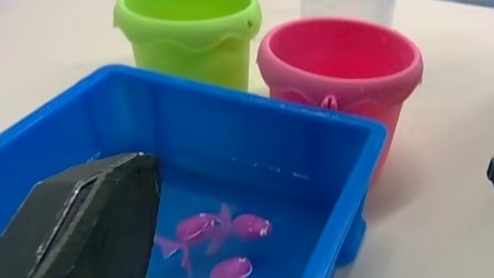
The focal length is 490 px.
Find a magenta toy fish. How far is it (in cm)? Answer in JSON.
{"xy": [229, 272], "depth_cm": 26.7}
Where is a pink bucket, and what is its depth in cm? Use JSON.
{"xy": [352, 65], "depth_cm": 37.4}
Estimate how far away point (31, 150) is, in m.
0.271
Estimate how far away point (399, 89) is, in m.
0.304
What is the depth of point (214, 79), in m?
0.370
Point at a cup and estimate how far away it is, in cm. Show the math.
Position in the image: (190, 28)
Endpoints: (114, 10), (251, 40)
Size in pixels = √((251 − 114)² + (40 − 10)²) = 140 px
True size ≈ 10.1 cm
Distance from the camera = focal length × true size ÷ size in pixels = 490 × 10.1 ÷ 140 = 35.4 cm
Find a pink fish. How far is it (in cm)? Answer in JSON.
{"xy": [195, 228], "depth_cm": 29.6}
